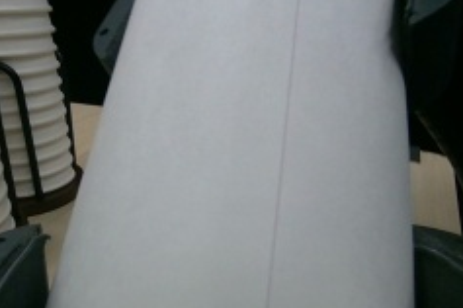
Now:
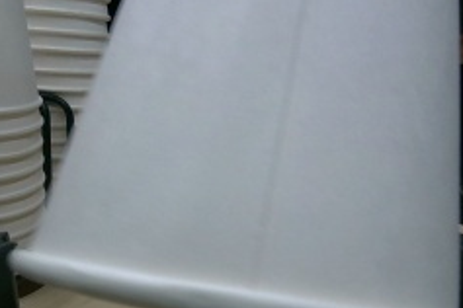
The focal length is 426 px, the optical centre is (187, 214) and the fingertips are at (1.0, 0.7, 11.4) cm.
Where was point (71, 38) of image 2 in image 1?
out of view
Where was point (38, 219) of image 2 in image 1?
out of view
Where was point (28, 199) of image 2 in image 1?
out of view
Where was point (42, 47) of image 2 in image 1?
out of view
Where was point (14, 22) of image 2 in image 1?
out of view
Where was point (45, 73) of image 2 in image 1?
out of view
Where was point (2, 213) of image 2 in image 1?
out of view
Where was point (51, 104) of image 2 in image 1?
out of view
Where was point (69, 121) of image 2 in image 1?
[17, 88]
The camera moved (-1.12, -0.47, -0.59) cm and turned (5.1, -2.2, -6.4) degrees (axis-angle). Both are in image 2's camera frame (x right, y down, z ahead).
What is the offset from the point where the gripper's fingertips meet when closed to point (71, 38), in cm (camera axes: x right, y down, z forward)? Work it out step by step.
In image 1: out of view, so can't triangulate
Depth ~ 30.1 cm
Right of the camera ~ -8.3 cm
Down from the camera ~ -12.6 cm
Offset = (right, down, depth) - fingertips = (-8.3, -12.6, 30.1) - (1.0, 0.7, 11.4) = (-9.3, -13.3, 18.7) cm
Between the fingers? no
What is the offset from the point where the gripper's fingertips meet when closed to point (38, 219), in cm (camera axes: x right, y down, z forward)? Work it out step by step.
In image 1: out of view, so can't triangulate
Depth ~ 29.8 cm
Right of the camera = (x - centre x) * depth / focal length = (38 - 187) * 29.8 / 426 = -10.4 cm
Down from the camera = (y - centre y) * depth / focal length = (219 - 214) * 29.8 / 426 = 0.3 cm
Offset = (right, down, depth) - fingertips = (-10.4, 0.3, 29.8) - (1.0, 0.7, 11.4) = (-11.4, -0.4, 18.4) cm
Between the fingers? no
